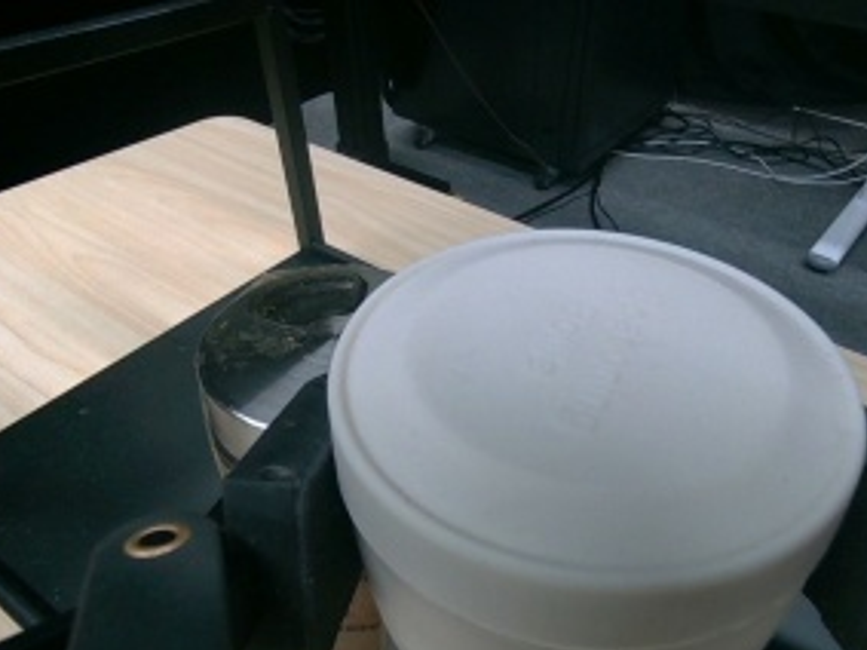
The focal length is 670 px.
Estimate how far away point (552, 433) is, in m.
0.07
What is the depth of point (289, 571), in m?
0.07
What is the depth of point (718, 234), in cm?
182.5
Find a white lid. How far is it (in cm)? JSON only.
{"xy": [595, 403], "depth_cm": 6.9}
